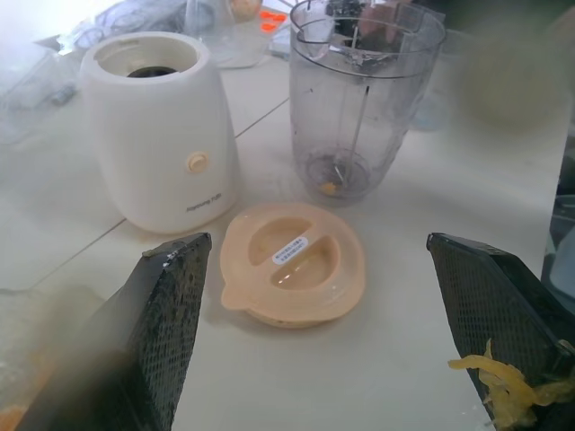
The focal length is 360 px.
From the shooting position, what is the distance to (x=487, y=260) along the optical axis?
0.073 metres

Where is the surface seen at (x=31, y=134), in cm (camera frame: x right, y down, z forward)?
(-30.8, -9.9, 42.5)

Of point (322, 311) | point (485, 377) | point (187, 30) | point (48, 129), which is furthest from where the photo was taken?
point (187, 30)

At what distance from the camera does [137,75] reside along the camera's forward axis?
287mm

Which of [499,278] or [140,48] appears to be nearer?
[499,278]

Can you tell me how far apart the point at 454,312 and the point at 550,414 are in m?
0.030

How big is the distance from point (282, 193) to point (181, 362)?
321 mm

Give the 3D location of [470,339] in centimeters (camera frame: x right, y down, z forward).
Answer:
(4.1, 2.8, 7.8)

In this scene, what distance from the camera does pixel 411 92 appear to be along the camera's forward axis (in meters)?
0.277

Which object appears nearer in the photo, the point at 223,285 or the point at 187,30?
the point at 223,285

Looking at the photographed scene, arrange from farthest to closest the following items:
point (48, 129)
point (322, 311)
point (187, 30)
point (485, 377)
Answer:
point (187, 30) > point (48, 129) > point (322, 311) > point (485, 377)

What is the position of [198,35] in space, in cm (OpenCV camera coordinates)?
(-15.3, -31.3, 61.1)

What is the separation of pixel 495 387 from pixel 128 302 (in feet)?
0.227

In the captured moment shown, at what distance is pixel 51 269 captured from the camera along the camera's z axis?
296 millimetres

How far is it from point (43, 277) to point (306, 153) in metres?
0.254

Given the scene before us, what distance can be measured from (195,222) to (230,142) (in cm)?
8.2

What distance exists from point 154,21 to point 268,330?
0.561 m

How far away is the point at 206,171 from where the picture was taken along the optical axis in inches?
12.16

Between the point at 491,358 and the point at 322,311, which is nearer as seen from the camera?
the point at 491,358

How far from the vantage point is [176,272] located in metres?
0.074

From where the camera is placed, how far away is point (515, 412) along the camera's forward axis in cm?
6.1

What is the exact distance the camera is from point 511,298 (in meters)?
0.065

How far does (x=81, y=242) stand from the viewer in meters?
0.318
